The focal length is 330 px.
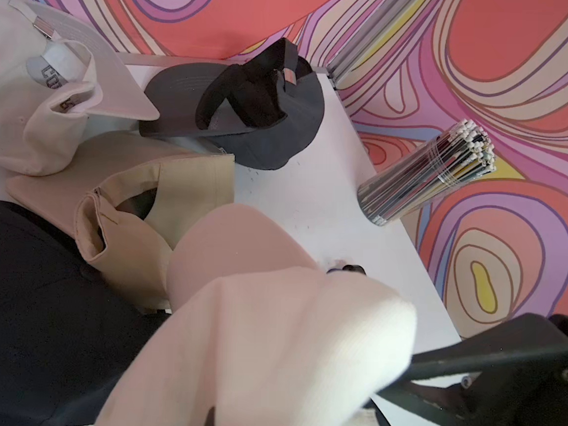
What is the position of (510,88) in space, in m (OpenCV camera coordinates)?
(0.358, -0.187, 0.635)

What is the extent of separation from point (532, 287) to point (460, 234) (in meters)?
0.133

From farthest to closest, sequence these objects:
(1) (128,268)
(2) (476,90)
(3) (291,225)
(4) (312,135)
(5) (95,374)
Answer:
(2) (476,90) → (3) (291,225) → (4) (312,135) → (1) (128,268) → (5) (95,374)

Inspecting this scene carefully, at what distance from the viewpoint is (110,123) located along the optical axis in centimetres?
39.2

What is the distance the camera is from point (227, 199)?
14.69 inches

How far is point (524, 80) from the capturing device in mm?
622

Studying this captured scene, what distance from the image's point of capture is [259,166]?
45.3 cm

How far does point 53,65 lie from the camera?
35.4 centimetres

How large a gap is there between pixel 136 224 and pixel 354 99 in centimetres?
67.2

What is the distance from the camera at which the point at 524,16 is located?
613 millimetres

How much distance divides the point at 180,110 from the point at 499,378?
411mm

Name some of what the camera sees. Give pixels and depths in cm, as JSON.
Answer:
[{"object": "tan cap", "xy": [183, 188], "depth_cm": 34.5}]

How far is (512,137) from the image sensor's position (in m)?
0.642

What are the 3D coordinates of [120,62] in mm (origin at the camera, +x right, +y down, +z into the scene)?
(-224, -191, 432)

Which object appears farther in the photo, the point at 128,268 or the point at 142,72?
the point at 142,72

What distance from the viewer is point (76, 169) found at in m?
0.323

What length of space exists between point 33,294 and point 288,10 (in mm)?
574

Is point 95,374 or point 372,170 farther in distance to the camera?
point 372,170
